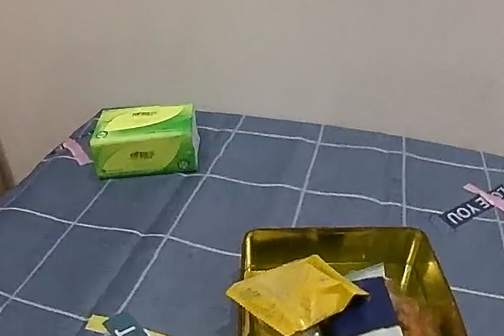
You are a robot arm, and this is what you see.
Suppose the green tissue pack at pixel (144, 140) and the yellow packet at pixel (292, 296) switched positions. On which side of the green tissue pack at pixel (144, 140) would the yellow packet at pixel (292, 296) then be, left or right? left
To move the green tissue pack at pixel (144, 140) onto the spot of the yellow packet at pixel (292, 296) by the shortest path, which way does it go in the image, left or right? right
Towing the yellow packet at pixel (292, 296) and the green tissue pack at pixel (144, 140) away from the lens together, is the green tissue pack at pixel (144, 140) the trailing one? no
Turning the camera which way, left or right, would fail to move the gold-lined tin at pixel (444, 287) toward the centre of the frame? left
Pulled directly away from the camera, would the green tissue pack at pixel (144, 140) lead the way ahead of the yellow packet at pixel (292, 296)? yes
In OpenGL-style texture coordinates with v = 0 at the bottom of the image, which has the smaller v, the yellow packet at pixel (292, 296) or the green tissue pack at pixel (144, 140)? the yellow packet
